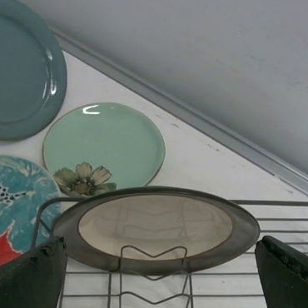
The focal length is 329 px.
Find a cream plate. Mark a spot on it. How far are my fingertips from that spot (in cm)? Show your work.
Where the fingertips would meet: at (160, 244), depth ≈ 14.9 cm
Cream plate: at (157, 228), depth ≈ 37.9 cm
Forward = object depth - fingertip depth = 37.9 - 14.9 = 23.0 cm
Right of the fingertips ≈ -0.7 cm
Down from the fingertips ≈ 1.8 cm
Total distance = √(forward² + right² + down²) = √(23.0² + (-0.7)² + 1.8²) = 23.1 cm
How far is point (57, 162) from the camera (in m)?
0.526
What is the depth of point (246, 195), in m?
0.544
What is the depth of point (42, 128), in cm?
56.4
